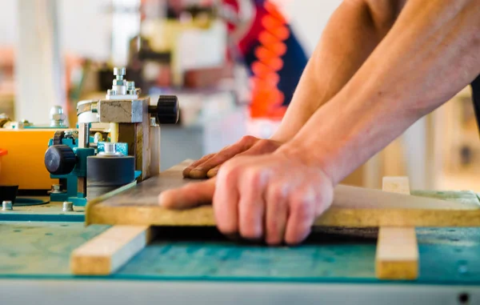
The depth at the wooden plank at [397, 242] is 109.6 centimeters.
Along the camera's viewing axis, the metal roller at [108, 171] is 132.0 centimeters out.
From the lens, pixel [203, 199] is about 118.4 centimeters away.
Along the camera's viewing axis, pixel [451, 26] is 119.3 centimeters out.
Seen from the camera, pixel [65, 136] lies at a depth of 147.4 centimeters.
Pixel [398, 126] has a depth from the camera of 119.1 centimeters.
